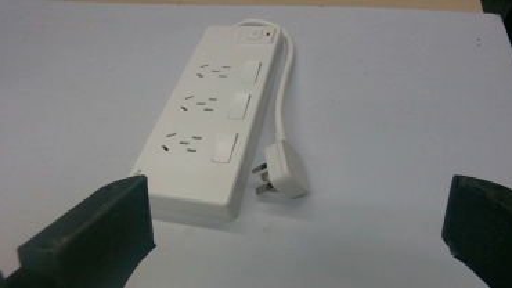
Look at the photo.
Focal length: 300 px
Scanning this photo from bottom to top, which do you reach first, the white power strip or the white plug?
the white plug

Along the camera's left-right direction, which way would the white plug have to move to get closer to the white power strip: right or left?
left

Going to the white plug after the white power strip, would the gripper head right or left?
right

